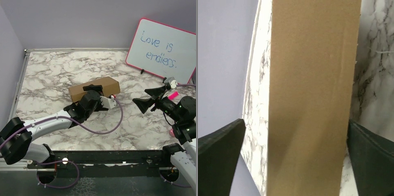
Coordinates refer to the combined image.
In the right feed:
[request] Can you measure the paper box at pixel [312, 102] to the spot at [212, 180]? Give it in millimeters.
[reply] 78 millimetres
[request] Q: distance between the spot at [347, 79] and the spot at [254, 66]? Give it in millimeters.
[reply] 471 millimetres
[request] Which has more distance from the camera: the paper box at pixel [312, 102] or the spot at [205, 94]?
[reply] the spot at [205, 94]
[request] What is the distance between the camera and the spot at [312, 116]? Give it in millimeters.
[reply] 132 millimetres
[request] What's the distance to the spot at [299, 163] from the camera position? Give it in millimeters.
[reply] 137 millimetres
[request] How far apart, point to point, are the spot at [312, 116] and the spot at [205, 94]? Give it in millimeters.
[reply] 540 millimetres
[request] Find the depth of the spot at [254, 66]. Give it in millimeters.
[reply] 560 millimetres
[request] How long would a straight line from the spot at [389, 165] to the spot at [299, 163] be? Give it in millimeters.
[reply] 77 millimetres
